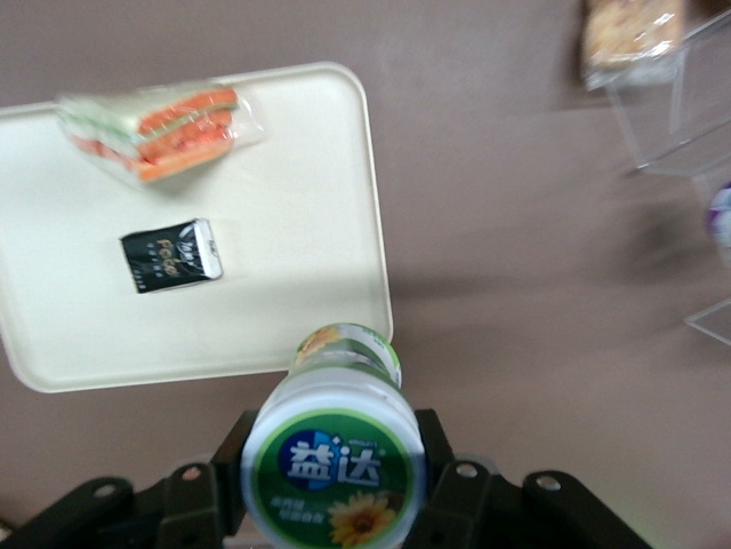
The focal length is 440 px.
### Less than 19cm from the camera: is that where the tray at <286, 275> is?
No.

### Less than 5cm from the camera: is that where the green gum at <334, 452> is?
No.

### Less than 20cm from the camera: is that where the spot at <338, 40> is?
No.

